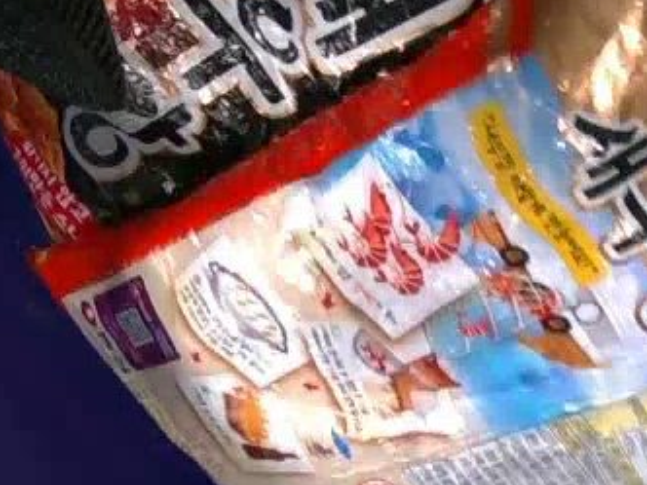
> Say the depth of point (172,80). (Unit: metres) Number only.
0.223
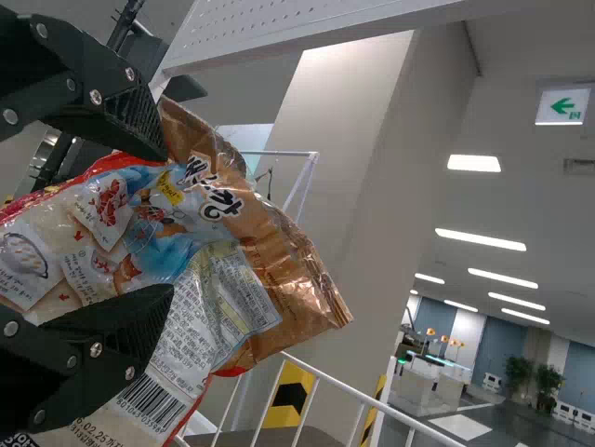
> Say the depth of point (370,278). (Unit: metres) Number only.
1.614
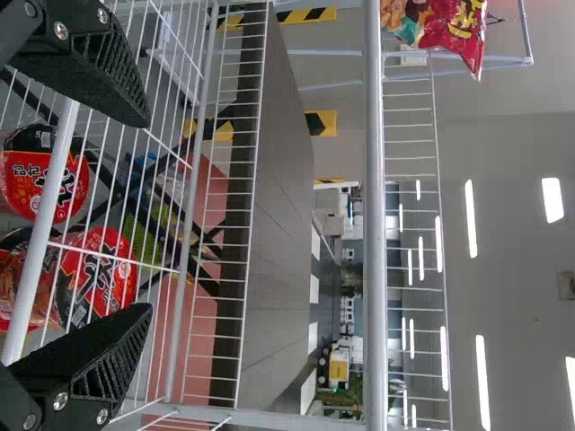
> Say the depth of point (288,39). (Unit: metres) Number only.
1.861
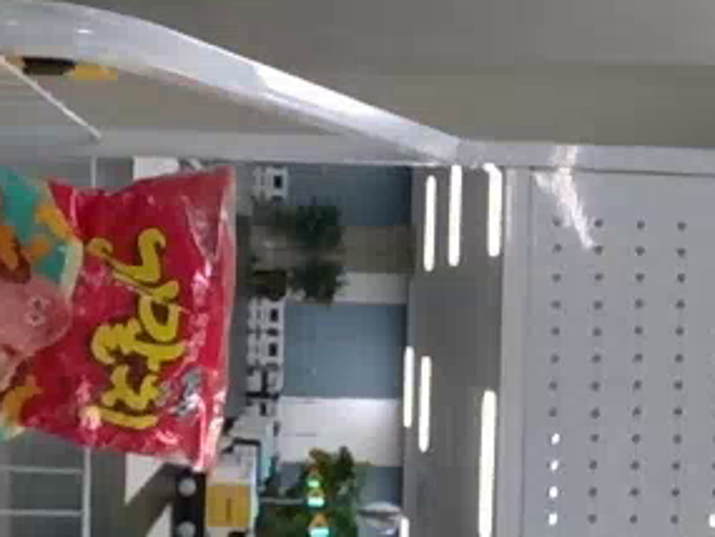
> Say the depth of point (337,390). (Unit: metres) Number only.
8.440
